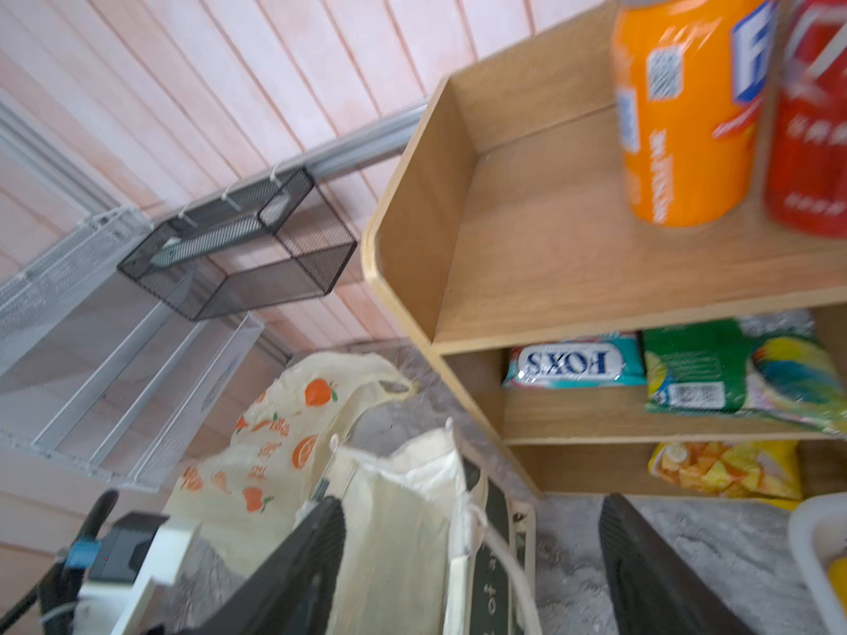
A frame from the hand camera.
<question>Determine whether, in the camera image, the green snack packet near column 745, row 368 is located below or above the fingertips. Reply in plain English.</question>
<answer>The green snack packet near column 745, row 368 appears above the fingertips in the camera image.</answer>
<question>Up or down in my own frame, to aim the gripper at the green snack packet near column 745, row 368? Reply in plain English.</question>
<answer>Shift down.</answer>
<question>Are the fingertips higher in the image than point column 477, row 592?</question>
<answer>Yes.</answer>
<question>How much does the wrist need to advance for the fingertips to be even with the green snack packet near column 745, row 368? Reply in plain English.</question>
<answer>16.0 cm forward.</answer>
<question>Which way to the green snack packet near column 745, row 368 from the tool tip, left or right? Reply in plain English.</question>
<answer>Right for the green snack packet near column 745, row 368.</answer>
